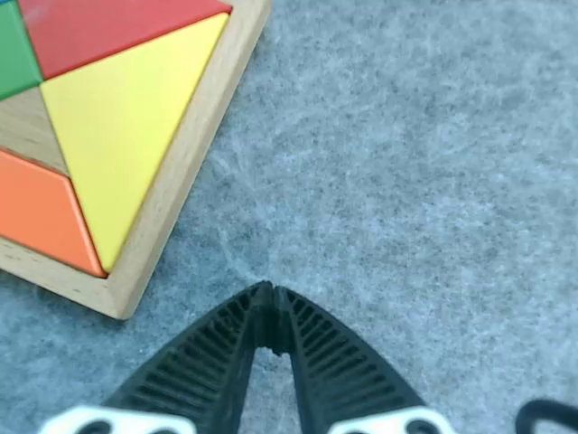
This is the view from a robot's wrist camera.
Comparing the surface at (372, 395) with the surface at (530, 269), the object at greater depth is the surface at (530, 269).
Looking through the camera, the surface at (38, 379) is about 13.2 centimeters away.
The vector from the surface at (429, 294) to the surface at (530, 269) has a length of 3.5 centimeters.
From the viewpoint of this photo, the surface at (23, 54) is 13.8 centimeters away.
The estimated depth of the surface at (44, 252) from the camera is 12.9 centimeters.
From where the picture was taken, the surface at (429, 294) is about 13.6 centimeters away.
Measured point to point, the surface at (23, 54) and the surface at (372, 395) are 15.2 centimeters apart.
